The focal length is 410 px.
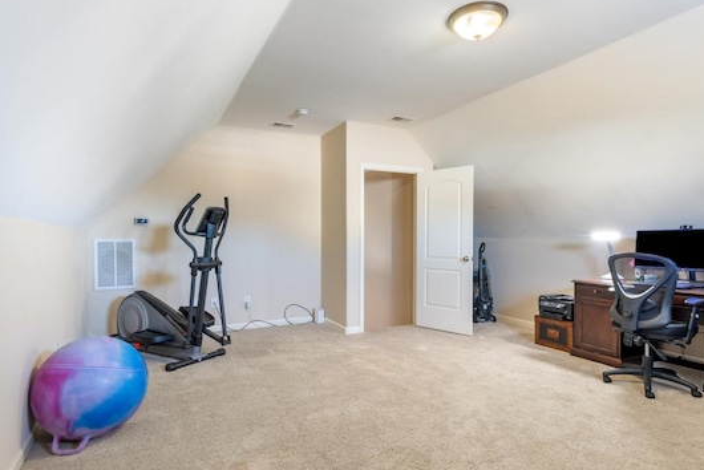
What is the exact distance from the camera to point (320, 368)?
3465 millimetres

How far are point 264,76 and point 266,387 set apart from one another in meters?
2.49

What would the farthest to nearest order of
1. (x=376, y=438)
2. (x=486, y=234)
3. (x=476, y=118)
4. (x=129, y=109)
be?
(x=486, y=234) > (x=476, y=118) > (x=376, y=438) > (x=129, y=109)

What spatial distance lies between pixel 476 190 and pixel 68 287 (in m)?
4.37

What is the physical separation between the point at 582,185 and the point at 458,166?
1.45 metres

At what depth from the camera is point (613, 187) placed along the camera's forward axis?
378cm

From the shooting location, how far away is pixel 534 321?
465 cm

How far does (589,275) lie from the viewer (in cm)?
439

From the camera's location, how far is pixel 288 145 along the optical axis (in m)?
5.32

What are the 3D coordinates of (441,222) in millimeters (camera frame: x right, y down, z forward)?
(1072, -147, 4874)

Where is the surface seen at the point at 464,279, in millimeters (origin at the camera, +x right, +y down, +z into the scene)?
(1282, 509, 4645)

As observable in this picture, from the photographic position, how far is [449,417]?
248 cm

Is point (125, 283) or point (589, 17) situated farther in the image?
point (125, 283)

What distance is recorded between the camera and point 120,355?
7.40 feet

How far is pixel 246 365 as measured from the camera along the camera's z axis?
11.7 ft

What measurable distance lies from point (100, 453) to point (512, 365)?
9.88ft

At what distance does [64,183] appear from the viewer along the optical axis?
2.09m

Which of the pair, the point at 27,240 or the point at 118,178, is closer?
the point at 27,240

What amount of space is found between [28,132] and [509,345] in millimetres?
4152

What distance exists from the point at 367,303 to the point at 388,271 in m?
0.55

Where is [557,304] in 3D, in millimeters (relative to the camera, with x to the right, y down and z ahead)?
(2073, 705, 4089)

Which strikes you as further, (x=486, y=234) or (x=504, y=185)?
(x=486, y=234)

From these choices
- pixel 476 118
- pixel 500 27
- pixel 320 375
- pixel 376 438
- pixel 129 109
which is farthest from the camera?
pixel 476 118
